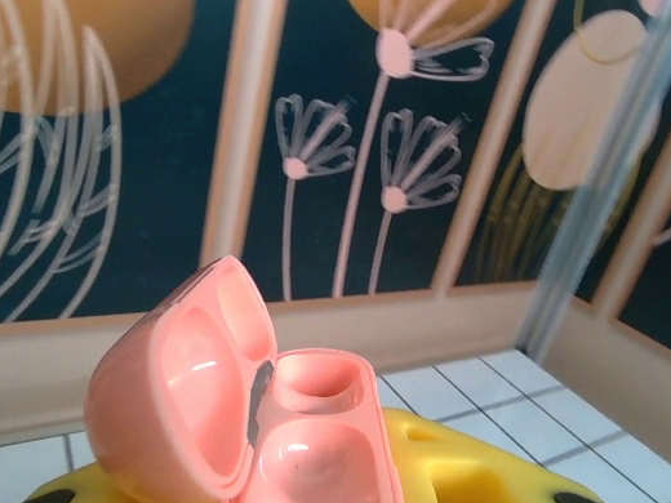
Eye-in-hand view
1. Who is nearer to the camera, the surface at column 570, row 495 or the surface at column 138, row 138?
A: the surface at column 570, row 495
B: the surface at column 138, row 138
A
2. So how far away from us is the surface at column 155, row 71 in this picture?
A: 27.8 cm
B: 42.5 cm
B
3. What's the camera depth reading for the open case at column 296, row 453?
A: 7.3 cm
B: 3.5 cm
A
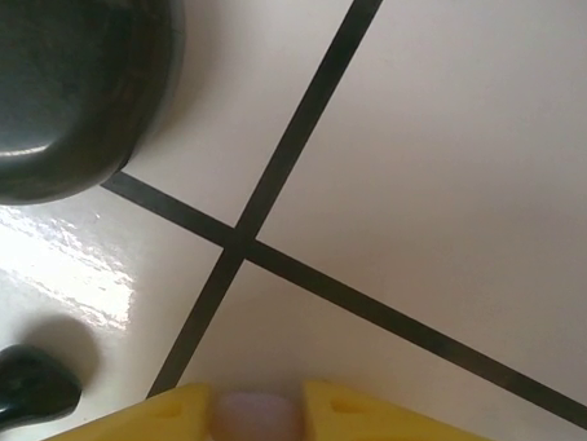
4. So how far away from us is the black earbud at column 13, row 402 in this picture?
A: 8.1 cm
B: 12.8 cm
A
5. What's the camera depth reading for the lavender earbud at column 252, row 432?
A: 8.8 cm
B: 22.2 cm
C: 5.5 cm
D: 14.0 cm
A
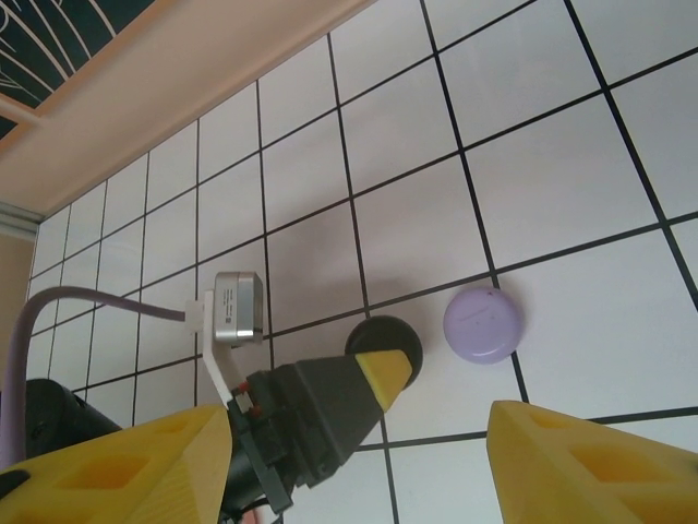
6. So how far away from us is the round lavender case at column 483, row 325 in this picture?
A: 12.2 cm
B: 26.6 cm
B
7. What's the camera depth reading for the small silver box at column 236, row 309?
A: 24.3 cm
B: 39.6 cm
A
